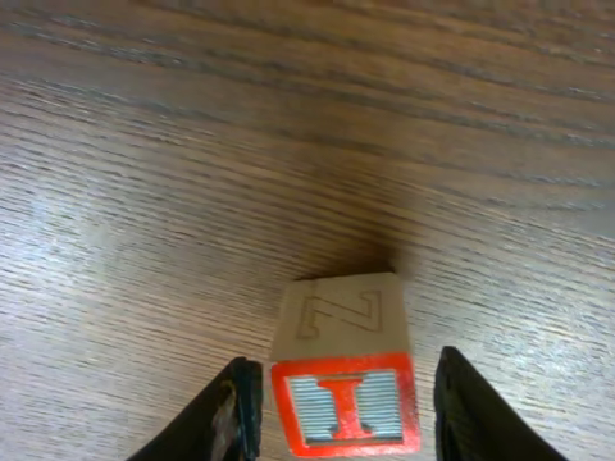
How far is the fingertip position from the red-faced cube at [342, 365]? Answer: About 0.014 m
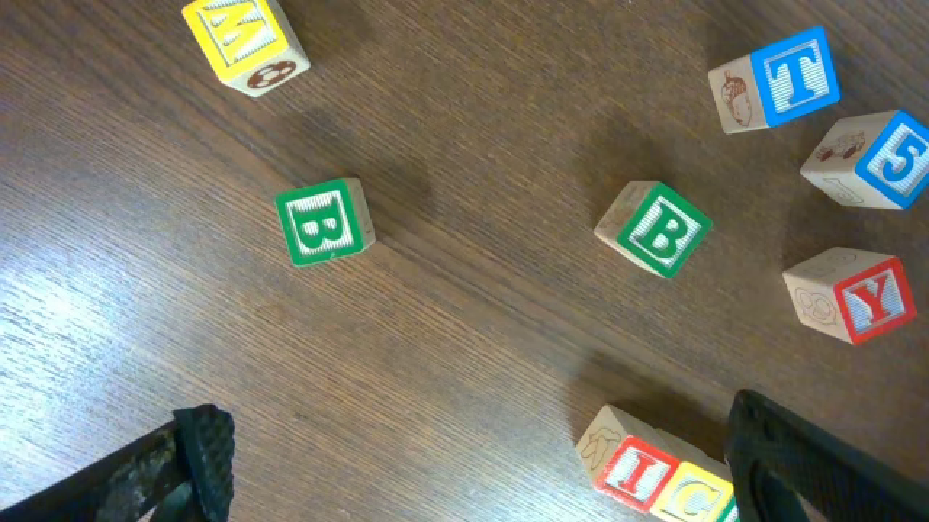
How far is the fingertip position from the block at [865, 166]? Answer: About 0.204 m
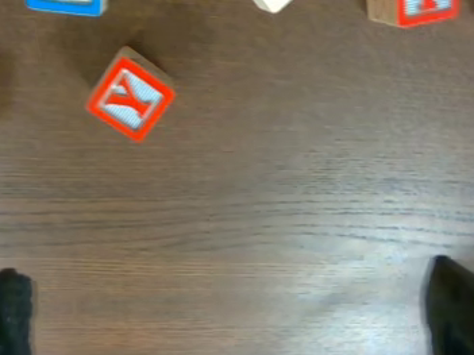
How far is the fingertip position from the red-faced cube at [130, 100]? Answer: About 0.122 m
